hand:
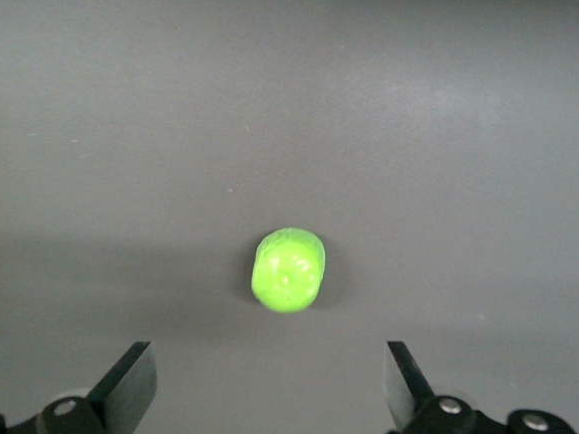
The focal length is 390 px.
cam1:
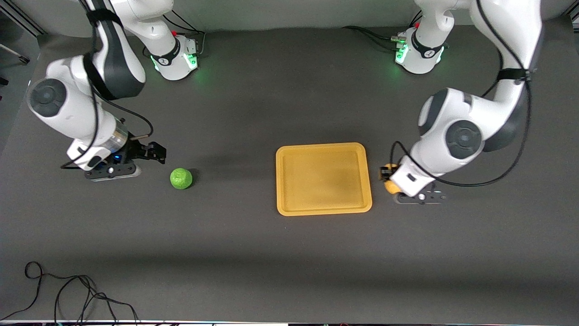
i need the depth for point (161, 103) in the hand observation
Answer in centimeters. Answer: around 38.1 centimetres
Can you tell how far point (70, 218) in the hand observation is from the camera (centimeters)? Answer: around 40.0 centimetres
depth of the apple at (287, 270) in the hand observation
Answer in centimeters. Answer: around 33.3 centimetres
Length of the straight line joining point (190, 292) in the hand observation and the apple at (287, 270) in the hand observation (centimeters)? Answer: around 13.2 centimetres
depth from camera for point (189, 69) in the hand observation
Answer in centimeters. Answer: around 37.6 centimetres
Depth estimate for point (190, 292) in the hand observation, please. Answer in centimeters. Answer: around 41.0 centimetres
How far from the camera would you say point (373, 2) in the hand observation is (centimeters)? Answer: around 36.5 centimetres
